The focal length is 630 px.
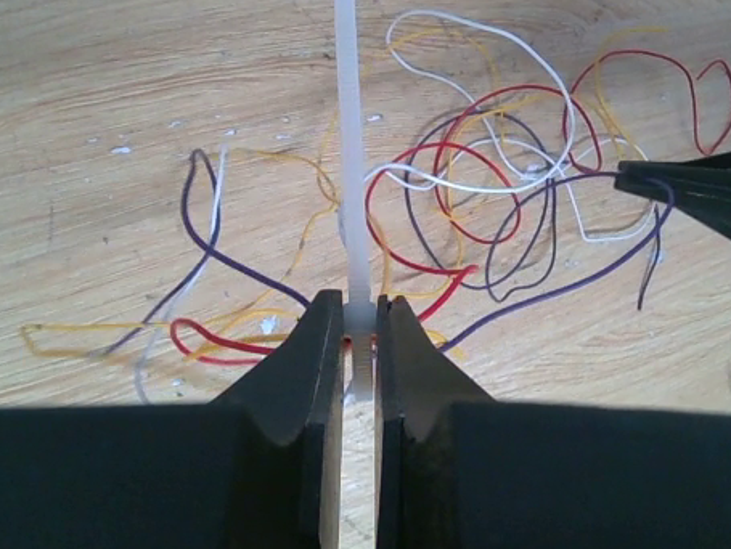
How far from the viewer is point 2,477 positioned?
33mm

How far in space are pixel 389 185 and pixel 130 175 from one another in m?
0.134

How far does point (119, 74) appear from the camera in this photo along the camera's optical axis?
0.947 ft

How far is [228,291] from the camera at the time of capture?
0.316 m

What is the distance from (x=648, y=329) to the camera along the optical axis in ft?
1.390

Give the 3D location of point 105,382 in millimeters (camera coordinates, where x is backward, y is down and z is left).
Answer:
(-296, 51, 122)

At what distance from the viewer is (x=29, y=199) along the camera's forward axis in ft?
0.913

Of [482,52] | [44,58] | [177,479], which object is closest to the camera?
[177,479]

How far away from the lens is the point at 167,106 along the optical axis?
29.8cm

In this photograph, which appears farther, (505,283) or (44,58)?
(505,283)

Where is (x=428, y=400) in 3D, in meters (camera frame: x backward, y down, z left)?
(-0.084, 0.016, -0.008)

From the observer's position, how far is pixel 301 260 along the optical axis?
32.9 centimetres

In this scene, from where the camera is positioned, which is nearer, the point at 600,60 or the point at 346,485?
the point at 346,485

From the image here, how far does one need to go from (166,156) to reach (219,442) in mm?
288

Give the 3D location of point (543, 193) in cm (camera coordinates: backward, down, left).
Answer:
(-38.4, -5.0, -10.9)

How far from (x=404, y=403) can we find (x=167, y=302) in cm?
24.5

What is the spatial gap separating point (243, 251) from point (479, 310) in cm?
14.4

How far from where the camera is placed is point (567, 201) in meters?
0.392

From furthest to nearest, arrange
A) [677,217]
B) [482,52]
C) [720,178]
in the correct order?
1. [677,217]
2. [482,52]
3. [720,178]

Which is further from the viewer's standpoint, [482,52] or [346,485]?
[482,52]

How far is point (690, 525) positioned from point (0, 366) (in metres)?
0.307

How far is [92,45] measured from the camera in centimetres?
28.3

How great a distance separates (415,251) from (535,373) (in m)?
0.113
